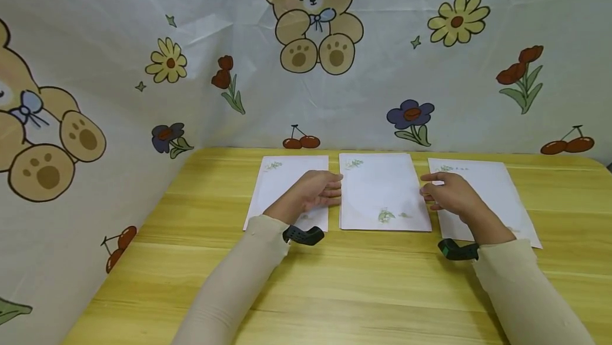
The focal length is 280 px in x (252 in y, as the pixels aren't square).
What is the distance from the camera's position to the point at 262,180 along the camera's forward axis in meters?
0.652

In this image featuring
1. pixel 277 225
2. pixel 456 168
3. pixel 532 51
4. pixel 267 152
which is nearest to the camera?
pixel 277 225

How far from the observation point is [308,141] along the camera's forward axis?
2.331 feet

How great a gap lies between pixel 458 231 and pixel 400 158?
236 mm

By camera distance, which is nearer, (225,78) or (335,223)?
(335,223)

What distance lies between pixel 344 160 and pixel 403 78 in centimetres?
24.6

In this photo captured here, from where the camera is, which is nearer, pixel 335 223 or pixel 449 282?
pixel 449 282

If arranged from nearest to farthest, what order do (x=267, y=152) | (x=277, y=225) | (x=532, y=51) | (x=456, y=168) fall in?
(x=277, y=225) → (x=532, y=51) → (x=456, y=168) → (x=267, y=152)

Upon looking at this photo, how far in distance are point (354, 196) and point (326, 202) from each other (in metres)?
0.068

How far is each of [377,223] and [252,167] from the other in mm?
342

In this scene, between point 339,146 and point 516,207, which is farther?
point 339,146

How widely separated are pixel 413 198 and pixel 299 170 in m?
0.269

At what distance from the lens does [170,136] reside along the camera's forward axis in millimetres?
637

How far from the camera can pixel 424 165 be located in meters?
0.644

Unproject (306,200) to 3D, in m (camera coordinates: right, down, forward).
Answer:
(0.001, 0.055, 0.494)

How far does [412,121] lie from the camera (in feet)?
2.017

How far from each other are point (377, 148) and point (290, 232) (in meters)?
0.369

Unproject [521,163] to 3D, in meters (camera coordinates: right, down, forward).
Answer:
(0.502, -0.023, 0.628)

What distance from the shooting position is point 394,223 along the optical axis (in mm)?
529

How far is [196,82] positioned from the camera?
0.561 metres

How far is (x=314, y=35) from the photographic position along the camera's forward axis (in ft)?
1.742

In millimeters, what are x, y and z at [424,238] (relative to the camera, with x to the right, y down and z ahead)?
(221, 136, 504)

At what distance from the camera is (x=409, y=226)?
0.521 meters
